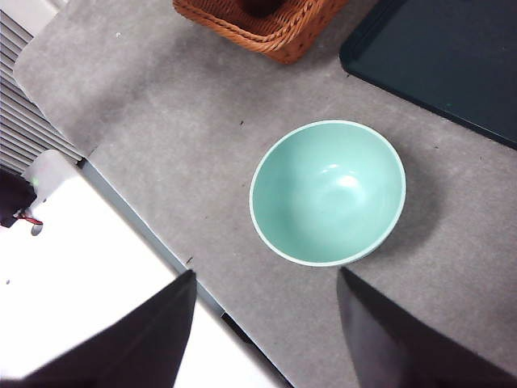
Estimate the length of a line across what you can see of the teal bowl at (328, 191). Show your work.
True size ≈ 11.4 cm
Edges: (250, 191), (406, 195)
Apparent size = √((406 − 250)² + (195 − 191)²) = 156 px
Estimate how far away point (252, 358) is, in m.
0.304
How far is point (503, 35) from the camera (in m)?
0.326
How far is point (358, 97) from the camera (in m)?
0.362
